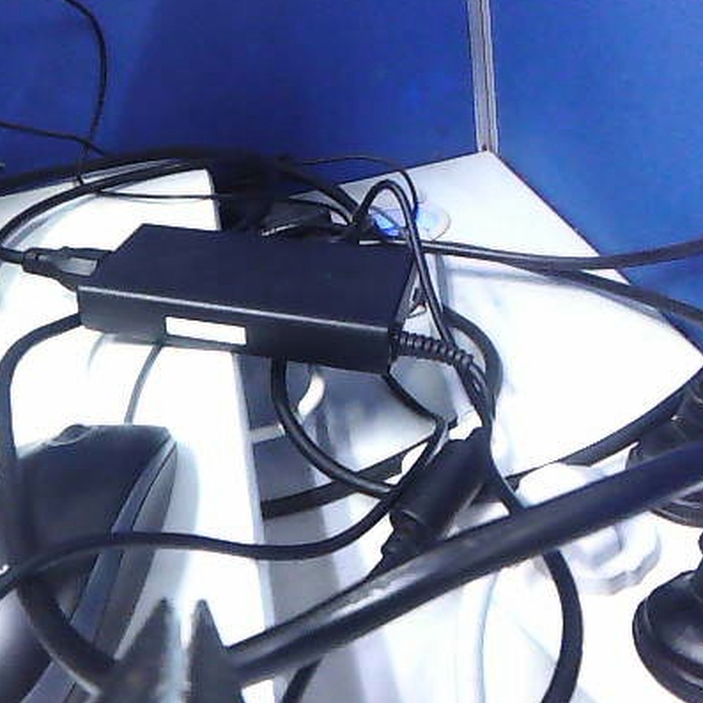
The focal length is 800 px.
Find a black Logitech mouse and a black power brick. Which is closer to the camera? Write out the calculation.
Black Logitech mouse: pixel (98, 477), depth ~ 22.4 cm
Black power brick: pixel (294, 300), depth ~ 31.3 cm
Compare the depths: 22.4 < 31.3
Answer: black Logitech mouse
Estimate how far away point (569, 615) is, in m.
0.158
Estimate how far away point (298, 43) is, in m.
0.540
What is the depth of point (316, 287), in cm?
32.0
